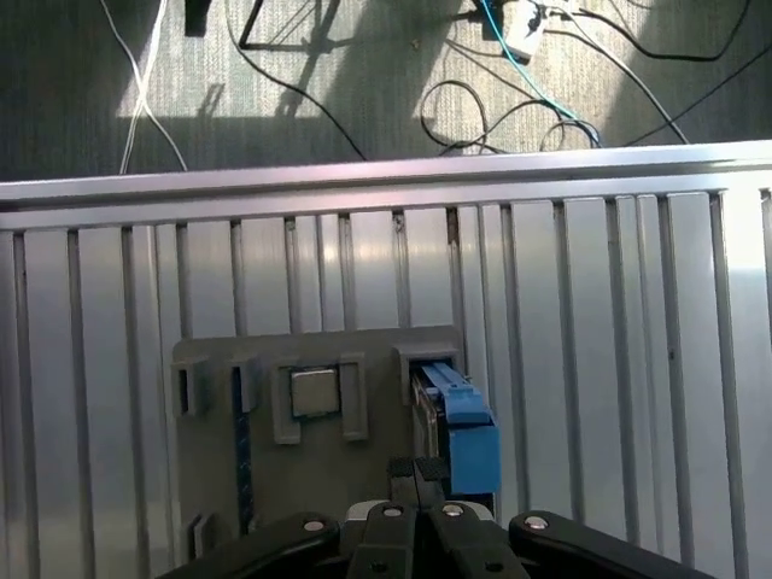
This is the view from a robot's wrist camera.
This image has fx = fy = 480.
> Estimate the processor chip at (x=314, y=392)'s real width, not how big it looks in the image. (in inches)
about 1.2 in
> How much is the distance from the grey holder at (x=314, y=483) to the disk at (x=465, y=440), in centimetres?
about 18.3 cm
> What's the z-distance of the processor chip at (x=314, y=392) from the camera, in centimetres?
about 33.2 cm
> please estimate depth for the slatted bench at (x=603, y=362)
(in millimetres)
about 356 mm
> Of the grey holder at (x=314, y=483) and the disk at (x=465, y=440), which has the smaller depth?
the disk
